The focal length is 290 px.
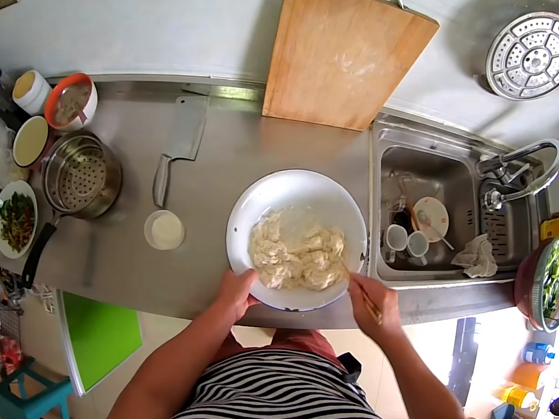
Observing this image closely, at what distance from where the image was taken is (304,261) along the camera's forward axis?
56.4 centimetres

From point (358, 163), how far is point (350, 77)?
306 millimetres

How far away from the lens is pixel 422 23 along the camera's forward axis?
1.151ft

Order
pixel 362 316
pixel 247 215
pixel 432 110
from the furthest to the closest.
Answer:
pixel 432 110 > pixel 247 215 > pixel 362 316

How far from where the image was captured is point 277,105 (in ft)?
1.987

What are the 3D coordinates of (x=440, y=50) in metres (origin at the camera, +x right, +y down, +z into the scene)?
(0.311, -0.308, 0.423)

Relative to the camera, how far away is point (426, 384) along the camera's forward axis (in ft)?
1.064

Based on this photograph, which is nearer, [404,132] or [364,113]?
[364,113]

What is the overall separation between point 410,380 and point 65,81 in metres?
0.957

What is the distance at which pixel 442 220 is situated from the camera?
840mm

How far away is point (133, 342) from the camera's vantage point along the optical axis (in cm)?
101.0

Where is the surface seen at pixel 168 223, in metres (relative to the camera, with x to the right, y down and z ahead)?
(-0.218, 0.028, 0.528)

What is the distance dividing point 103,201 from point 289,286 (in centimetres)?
42.7

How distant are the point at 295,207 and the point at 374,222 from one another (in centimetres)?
19.6

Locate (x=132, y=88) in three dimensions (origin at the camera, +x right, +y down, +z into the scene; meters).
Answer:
(-0.443, -0.354, 0.707)

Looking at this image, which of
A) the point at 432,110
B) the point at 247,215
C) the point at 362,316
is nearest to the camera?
the point at 362,316

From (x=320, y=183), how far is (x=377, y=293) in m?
0.263

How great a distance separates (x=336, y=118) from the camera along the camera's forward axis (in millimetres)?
643

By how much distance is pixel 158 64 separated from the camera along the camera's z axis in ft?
1.789

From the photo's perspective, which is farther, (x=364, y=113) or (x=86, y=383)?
(x=86, y=383)

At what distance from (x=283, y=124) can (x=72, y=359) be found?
862 mm

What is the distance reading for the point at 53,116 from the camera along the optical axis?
512mm
